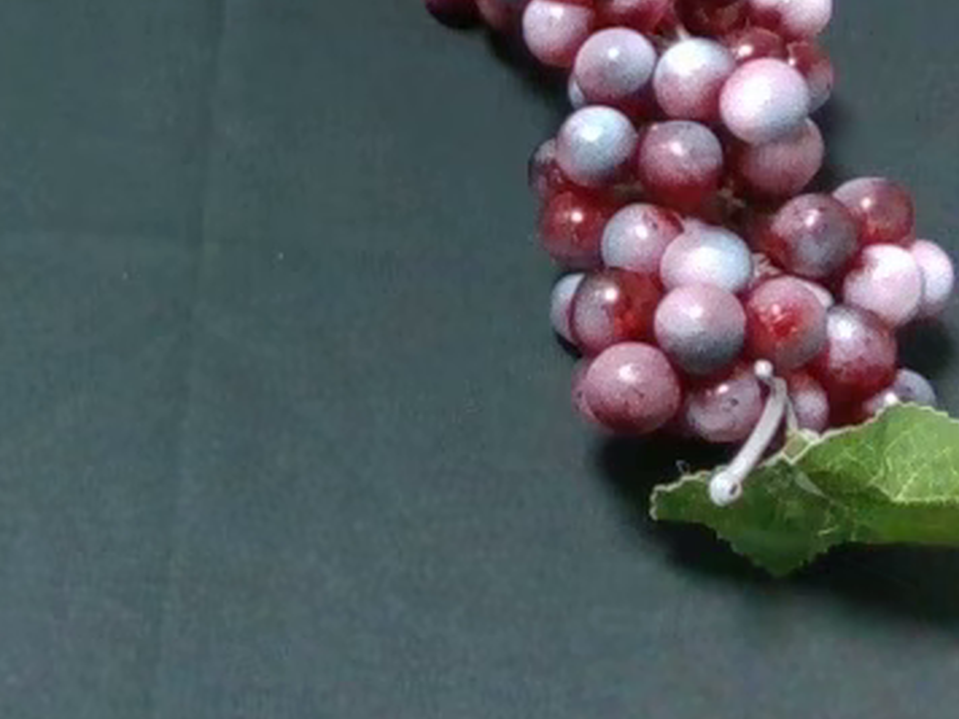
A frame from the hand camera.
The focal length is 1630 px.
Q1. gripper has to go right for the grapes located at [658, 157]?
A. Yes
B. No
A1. A

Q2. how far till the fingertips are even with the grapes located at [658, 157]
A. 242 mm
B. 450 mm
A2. A

